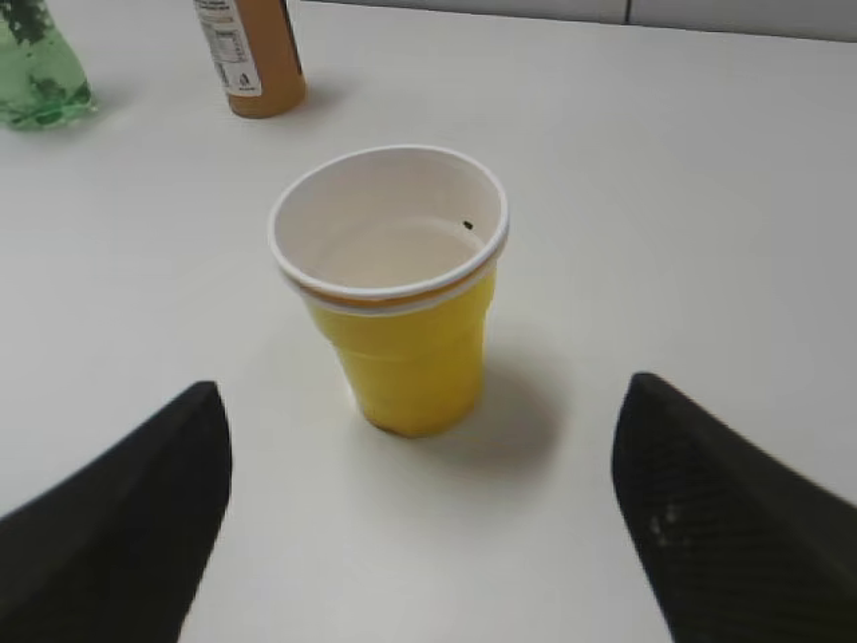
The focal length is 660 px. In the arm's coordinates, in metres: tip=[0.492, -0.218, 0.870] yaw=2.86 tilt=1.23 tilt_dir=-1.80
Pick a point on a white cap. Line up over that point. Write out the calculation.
White cap: at (388, 221)
Going straight down, the gripper lands at: (467, 626)
Gap right in the image ≈ -0.015 m
Gap up in the image ≈ 0.111 m
Image right, in the arm's axes = (cos(yaw), sin(yaw)) = (cos(2.86), sin(2.86)) = (-0.961, 0.278)
Image up, in the arm's axes = (-sin(yaw), cos(yaw)) = (-0.278, -0.961)
Move = gap right × image right + gap up × image up = -0.015 × (-0.961, 0.278) + 0.111 × (-0.278, -0.961) = (-0.016, -0.111) m
Goal = tip + move = (0.492, -0.218) + (-0.016, -0.111) = (0.476, -0.329) m
Distance to move = √((-0.016)² + (-0.111)²) = 0.112 m
Lined up to begin with (within 0.02 m)? 0.112 ≥ 0.02, so no
